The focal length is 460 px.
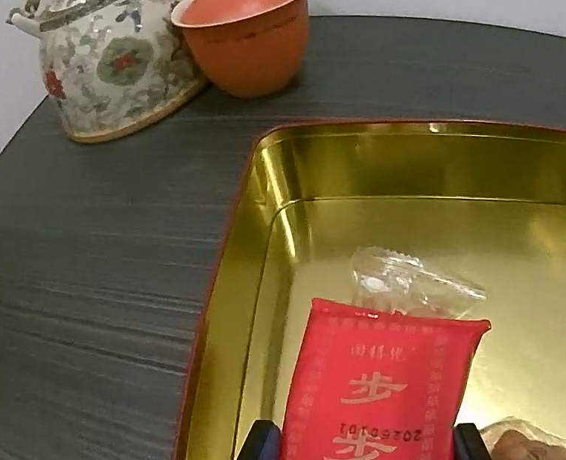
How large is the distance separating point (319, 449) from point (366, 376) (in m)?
0.025

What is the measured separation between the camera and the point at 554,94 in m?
0.263

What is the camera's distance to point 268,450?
10.2 cm

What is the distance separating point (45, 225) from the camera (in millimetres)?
277

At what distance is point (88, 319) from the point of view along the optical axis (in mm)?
219

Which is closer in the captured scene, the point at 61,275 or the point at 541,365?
the point at 541,365

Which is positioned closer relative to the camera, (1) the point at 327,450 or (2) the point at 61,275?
(1) the point at 327,450

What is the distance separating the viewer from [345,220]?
216mm

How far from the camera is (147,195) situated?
0.268 meters

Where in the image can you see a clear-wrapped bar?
(406, 279)

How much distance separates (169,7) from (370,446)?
0.958 ft

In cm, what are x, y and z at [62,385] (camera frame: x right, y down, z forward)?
(-11.1, 7.0, 19.8)

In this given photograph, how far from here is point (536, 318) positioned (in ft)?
0.544

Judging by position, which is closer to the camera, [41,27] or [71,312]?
[71,312]

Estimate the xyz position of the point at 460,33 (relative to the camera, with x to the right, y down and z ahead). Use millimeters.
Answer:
(134, -165, 329)

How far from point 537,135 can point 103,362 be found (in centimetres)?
22.1

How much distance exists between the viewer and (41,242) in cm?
26.8

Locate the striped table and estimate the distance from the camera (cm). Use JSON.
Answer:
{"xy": [63, 331], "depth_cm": 21.9}

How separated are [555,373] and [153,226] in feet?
0.692
